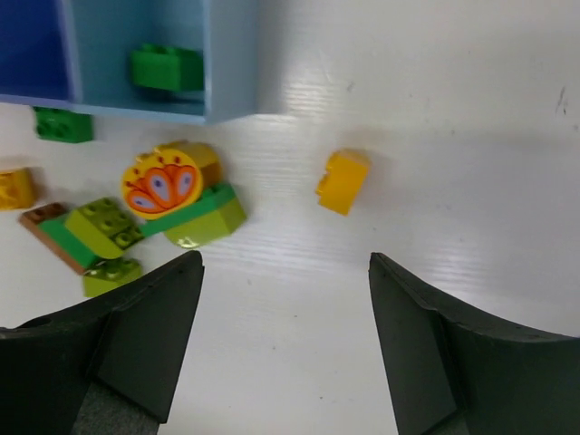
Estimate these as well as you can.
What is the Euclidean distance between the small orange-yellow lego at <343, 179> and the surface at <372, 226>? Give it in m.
0.052 metres

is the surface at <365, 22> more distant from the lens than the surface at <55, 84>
no

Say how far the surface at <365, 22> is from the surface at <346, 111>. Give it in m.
0.051 metres

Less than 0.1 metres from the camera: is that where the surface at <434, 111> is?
no

